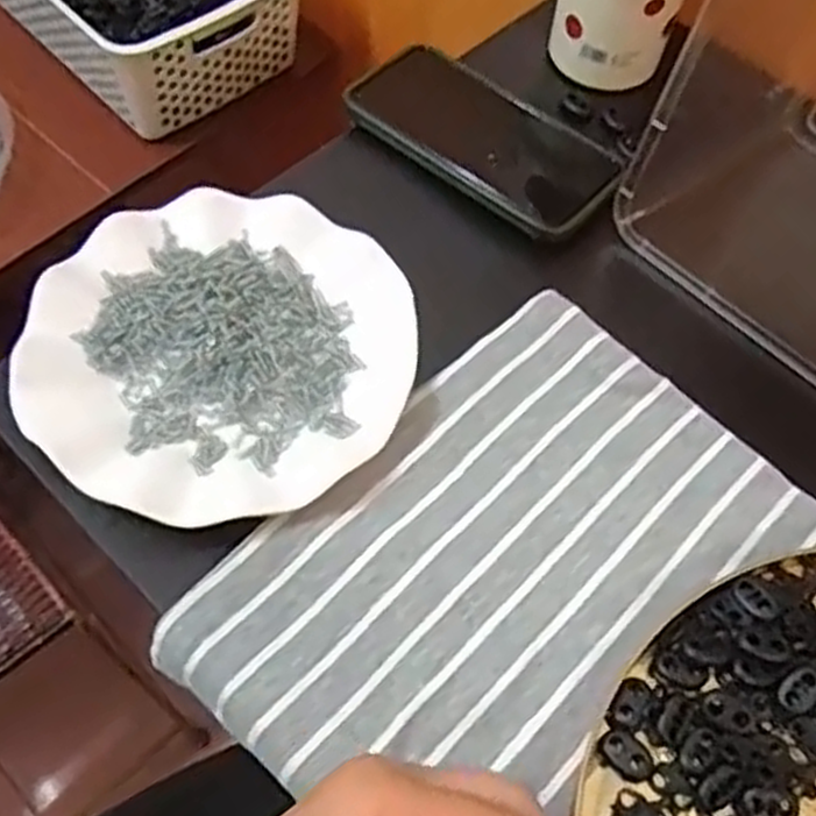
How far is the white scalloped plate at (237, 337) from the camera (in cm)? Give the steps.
Edges: (10, 359), (419, 359)
Real size ≈ 19.8 cm
Apparent size = 419 - 10 = 409 px
Focal length ≈ 910 px
Depth = focal length × real size / apparent size = 910 × 19.8 / 409 = 44.1 cm
